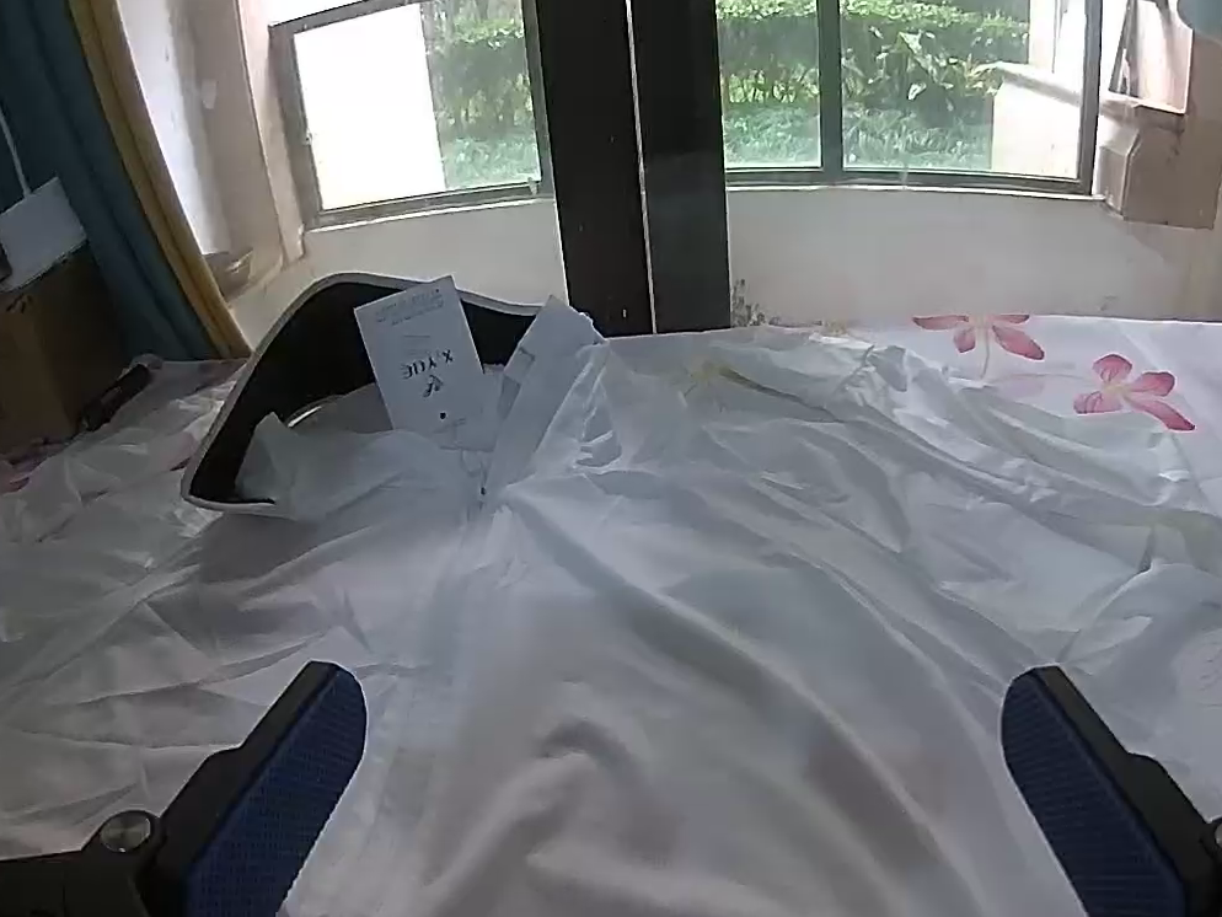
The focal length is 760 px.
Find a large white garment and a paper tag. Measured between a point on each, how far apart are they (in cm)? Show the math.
Large white garment: at (680, 911), depth ≈ 20.1 cm
Paper tag: at (421, 350), depth ≈ 42.5 cm
Gap in the image plane ≈ 25.3 cm
Depth gap = 42.5 − 20.1 = 22.4 cm
Straight-line distance = √(gap in the image plane² + depth gap²) = √(25.3² + 22.4²) = 33.8 cm
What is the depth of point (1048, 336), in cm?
50.4
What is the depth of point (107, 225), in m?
0.478
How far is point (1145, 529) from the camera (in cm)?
32.1
